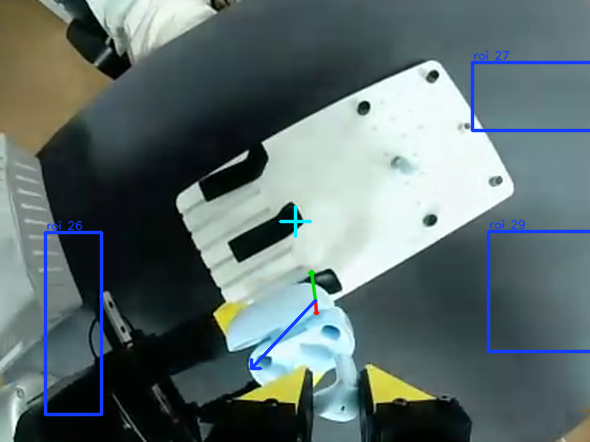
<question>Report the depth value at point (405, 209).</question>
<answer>28.5cm</answer>
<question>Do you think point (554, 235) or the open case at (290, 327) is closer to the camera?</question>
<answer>the open case at (290, 327)</answer>
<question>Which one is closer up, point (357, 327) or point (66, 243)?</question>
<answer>point (357, 327)</answer>
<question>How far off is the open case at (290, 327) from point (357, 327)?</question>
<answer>18.0cm</answer>
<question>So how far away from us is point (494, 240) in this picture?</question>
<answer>27.9cm</answer>
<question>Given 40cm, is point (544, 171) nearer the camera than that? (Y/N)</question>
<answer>Y</answer>
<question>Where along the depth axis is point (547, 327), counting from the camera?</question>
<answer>26.5cm</answer>
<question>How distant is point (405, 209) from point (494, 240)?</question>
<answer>9.8cm</answer>
